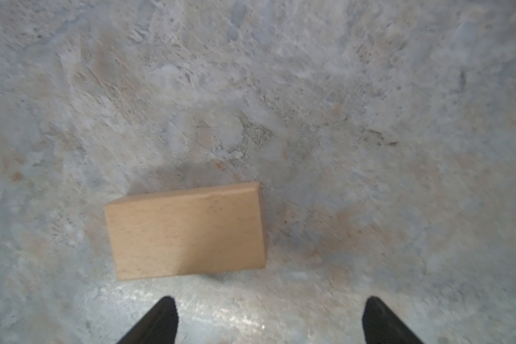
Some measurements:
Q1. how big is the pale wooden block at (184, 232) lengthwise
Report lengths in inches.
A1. 2.3 inches.

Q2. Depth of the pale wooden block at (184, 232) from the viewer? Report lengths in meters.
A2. 0.095 meters.

